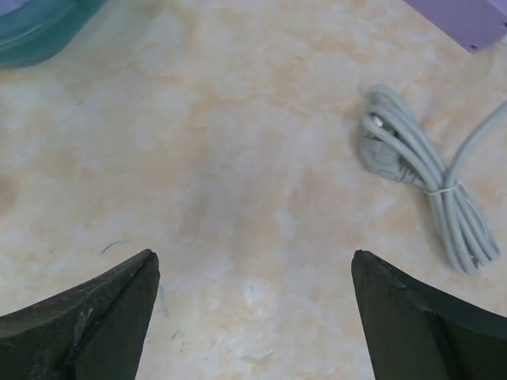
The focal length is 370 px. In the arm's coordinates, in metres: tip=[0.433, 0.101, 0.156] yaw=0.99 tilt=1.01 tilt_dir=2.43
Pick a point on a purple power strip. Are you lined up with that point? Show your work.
Purple power strip: at (475, 21)
Going straight down, the gripper lands at: (224, 254)
Offset right in the picture ≈ 0.206 m
Offset up in the picture ≈ 0.198 m
Picture right, in the arm's axes = (cos(yaw), sin(yaw)) = (cos(0.99), sin(0.99)) = (0.549, 0.836)
Picture up, in the arm's axes = (-sin(yaw), cos(yaw)) = (-0.836, 0.549)
Move = offset right · picture right + offset up · picture up = 0.206 · (0.549, 0.836) + 0.198 · (-0.836, 0.549) = (-0.052, 0.281) m
Target = tip + move = (0.433, 0.101) + (-0.052, 0.281) = (0.381, 0.382) m
Distance to move = √((-0.052)² + 0.281²) = 0.286 m
Lined up (within 0.02 m)? 0.286 ≥ 0.02, so no
